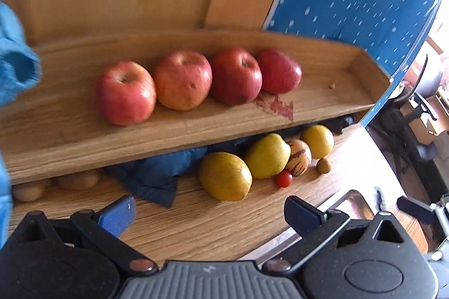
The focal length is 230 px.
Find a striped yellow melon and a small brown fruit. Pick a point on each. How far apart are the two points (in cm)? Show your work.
Striped yellow melon: pixel (299, 160), depth ≈ 30.7 cm
Small brown fruit: pixel (324, 166), depth ≈ 33.9 cm
Difference in the image plane ≈ 5.9 cm
Depth difference = 33.9 - 30.7 = 3.2 cm
Distance = √(difference in the image plane² + depth difference²) = √(5.9² + 3.2²) = 6.7 cm
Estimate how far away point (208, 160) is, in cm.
26.9
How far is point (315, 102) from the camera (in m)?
0.344
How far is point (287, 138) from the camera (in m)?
0.356
